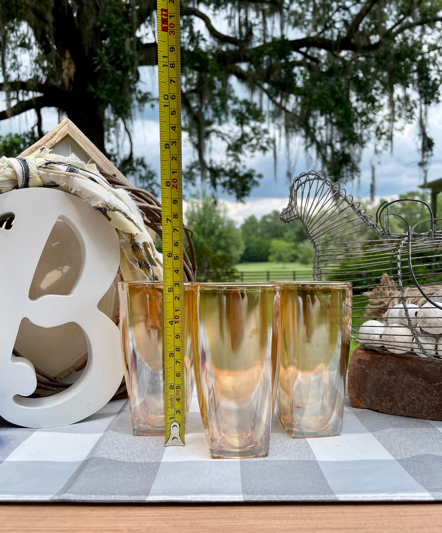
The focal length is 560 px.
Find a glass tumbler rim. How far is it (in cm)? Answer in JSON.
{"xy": [233, 285], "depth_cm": 42.0}
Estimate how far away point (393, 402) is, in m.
0.480
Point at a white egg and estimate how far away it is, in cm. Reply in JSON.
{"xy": [401, 316], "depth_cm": 48.2}
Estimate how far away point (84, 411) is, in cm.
47.0
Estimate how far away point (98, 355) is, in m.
0.472
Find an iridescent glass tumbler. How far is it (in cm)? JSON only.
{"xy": [235, 365], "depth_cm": 42.0}
